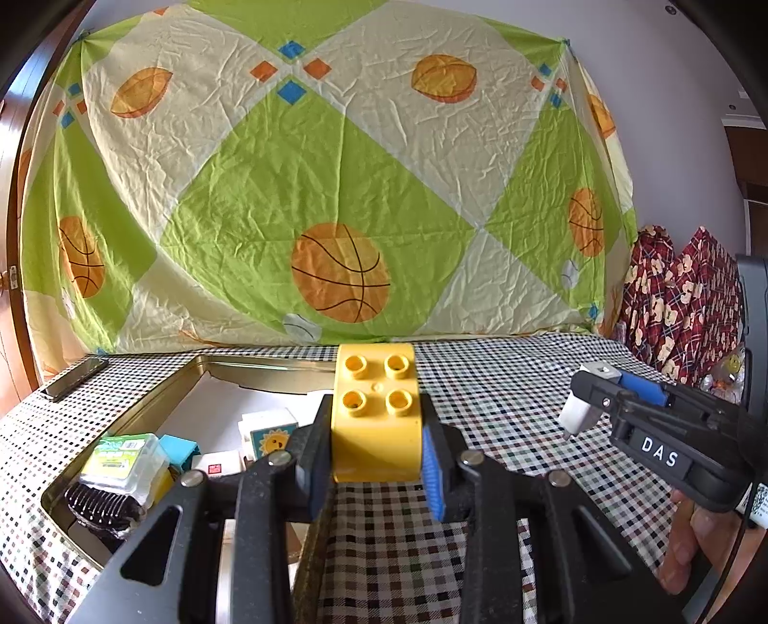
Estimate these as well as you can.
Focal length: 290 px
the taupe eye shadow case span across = Taupe eye shadow case not visible.
